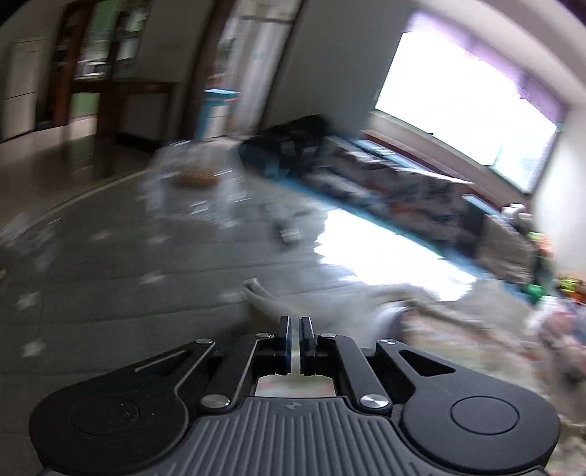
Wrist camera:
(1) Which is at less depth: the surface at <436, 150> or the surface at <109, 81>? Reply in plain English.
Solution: For the surface at <436, 150> versus the surface at <109, 81>, closer to the camera is the surface at <109, 81>.
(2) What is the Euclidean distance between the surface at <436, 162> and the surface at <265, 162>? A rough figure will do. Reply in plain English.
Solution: The direct distance between the surface at <436, 162> and the surface at <265, 162> works out to 6 ft.
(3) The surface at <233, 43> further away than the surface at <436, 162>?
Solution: Yep.
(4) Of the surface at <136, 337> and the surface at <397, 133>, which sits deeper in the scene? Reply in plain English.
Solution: Of the surface at <136, 337> and the surface at <397, 133>, the one farther from the camera is the surface at <397, 133>.
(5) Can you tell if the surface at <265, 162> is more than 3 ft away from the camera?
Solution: Yep.
